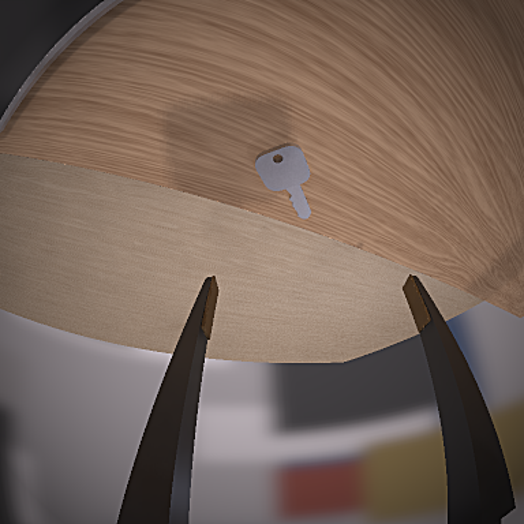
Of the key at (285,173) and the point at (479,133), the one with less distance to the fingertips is the key at (285,173).
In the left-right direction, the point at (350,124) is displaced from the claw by 0.4 in to the right.
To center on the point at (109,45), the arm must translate left.
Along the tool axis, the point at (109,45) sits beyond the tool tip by 0.7 in.
